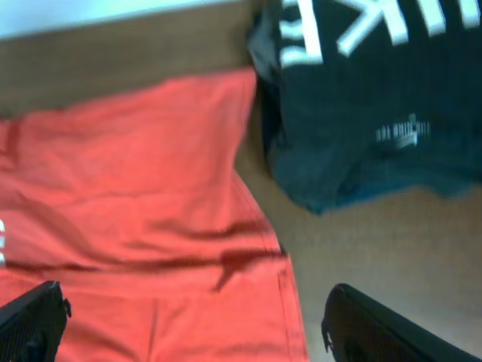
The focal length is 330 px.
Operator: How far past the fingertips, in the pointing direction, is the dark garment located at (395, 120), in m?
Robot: 0.23 m
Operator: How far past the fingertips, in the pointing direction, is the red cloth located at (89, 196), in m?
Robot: 0.30 m
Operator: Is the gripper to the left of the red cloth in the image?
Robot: no
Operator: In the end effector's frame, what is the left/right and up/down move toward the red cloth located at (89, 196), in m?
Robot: left by 0.14 m, down by 0.12 m
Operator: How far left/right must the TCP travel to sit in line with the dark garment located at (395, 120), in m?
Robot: right by 0.19 m
